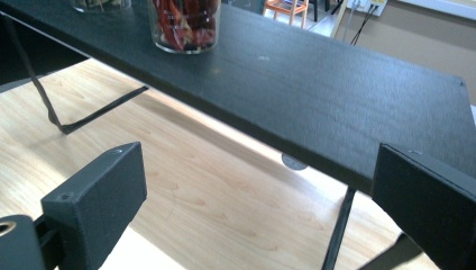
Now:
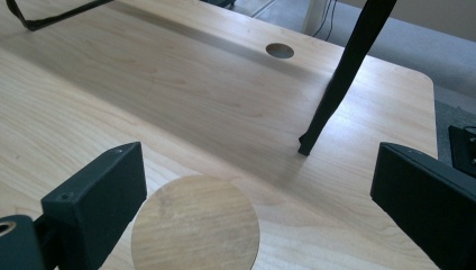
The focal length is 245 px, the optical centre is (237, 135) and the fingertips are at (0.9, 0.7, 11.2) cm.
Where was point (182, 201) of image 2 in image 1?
out of view
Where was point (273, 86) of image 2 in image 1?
[288, 208]
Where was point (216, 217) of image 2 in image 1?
out of view
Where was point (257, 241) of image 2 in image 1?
out of view
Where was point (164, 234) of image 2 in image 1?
out of view
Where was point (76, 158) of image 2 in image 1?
out of view
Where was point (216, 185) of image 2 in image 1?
out of view
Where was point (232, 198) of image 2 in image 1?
out of view
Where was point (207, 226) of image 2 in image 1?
out of view
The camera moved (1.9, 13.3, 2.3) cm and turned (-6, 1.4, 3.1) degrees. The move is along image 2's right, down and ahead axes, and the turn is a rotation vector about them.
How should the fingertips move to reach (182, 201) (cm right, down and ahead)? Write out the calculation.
Match in image 1: out of view, so can't triangulate
Estimated depth ≈ 13.4 cm
Right of the camera = (x - centre x) × depth / focal length = (182 - 237) × 13.4 / 245 = -3.0 cm
Down from the camera = (y - centre y) × depth / focal length = (201 - 135) × 13.4 / 245 = 3.6 cm
Offset = (right, down, depth) - fingertips = (-3.0, 3.6, 13.4) - (0.9, 0.7, 11.2) = (-3.9, 2.9, 2.2) cm
If I closed now, would that point be between the fingertips? no
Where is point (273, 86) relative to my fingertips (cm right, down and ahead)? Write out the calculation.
Match in image 1: (288, 208)
Lens distortion: small
Corrected for the turn = (288, 208) rotated by (6, -1.4, -3.1) degrees = (284, 178)
Parallax in y = 178 - 86 = 92 px
Pixels from centre = 178 - 135 = 43 px
Depth = (focal length × move down - pixels from centre × move ahead) / parallax = (245 × 13.3 - 43 × 2.3) / 92 = (3258.5 - 98.9) / 92 = 3159.6 / 92 = 34.3 cm
Right of the camera = (x - centre x) × depth / focal length = (273 - 237) × 34.3 / 245 = 5.0 cm
Down from the camera = (y - centre y) × depth / focal length = (86 - 135) × 34.3 / 245 = -6.9 cm
Offset = (right, down, depth) - fingertips = (5.0, -6.9, 34.3) - (0.9, 0.7, 11.2) = (4.1, -7.6, 23.1) cm
If I closed now, would that point be between the fingertips? no
